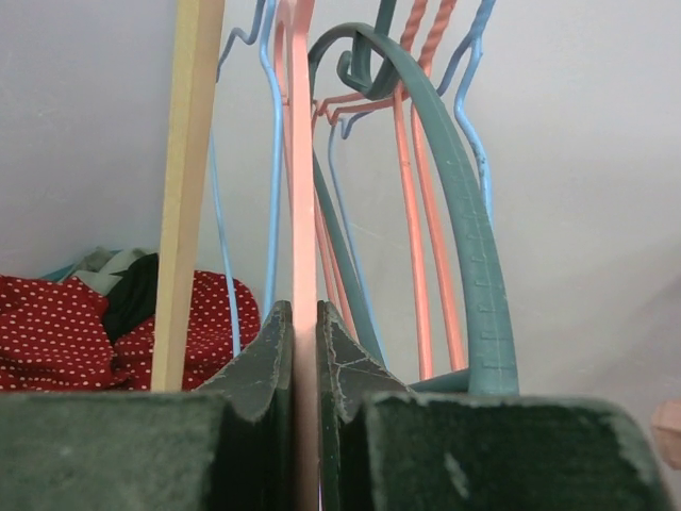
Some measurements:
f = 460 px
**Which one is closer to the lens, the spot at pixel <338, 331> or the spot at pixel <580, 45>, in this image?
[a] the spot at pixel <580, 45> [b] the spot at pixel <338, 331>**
b

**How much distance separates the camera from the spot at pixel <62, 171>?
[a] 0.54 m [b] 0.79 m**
a

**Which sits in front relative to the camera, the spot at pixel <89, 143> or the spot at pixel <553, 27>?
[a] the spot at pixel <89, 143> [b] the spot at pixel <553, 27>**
b

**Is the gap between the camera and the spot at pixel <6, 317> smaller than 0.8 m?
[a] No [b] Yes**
b

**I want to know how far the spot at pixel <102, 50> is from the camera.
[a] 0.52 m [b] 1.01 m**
a

